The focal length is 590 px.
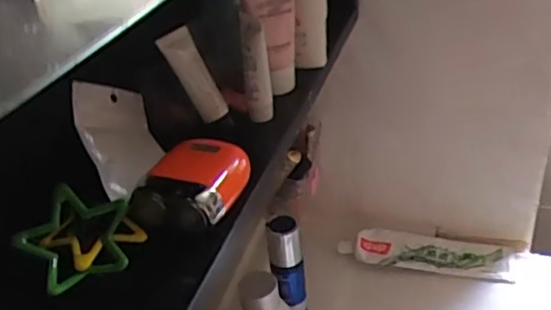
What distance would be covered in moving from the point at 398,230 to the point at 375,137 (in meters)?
0.121

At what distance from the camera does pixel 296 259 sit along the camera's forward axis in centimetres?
59.1

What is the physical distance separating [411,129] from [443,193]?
88 millimetres

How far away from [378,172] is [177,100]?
37.8 centimetres

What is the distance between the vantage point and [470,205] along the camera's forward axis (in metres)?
0.716

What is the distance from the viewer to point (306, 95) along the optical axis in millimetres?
439

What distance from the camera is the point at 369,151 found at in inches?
27.97

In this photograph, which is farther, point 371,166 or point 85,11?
point 85,11

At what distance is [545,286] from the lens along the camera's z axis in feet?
2.154

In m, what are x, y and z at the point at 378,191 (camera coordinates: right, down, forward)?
(0.127, 0.046, 0.729)

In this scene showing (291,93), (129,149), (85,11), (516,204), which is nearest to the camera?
(129,149)

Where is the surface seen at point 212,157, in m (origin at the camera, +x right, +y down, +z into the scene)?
(-0.035, 0.002, 0.331)

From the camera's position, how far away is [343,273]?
697mm

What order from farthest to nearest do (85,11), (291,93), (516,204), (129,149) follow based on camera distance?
1. (85,11)
2. (516,204)
3. (291,93)
4. (129,149)

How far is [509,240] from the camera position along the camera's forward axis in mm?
708

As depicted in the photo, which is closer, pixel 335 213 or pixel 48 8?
pixel 335 213

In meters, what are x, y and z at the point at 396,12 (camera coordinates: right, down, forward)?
(0.134, -0.158, 0.653)

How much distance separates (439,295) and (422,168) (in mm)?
152

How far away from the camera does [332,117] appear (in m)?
0.699

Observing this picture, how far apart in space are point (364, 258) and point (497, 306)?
0.506 feet

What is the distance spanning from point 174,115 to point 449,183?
0.424 metres

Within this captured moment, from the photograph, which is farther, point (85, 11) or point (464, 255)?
point (85, 11)

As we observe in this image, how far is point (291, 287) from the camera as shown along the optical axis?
610mm
